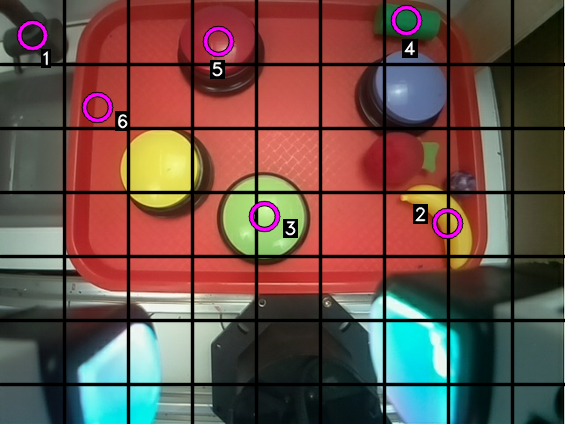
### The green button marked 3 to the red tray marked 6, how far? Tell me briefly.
It's about 8.2 inches.

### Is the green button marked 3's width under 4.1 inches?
yes

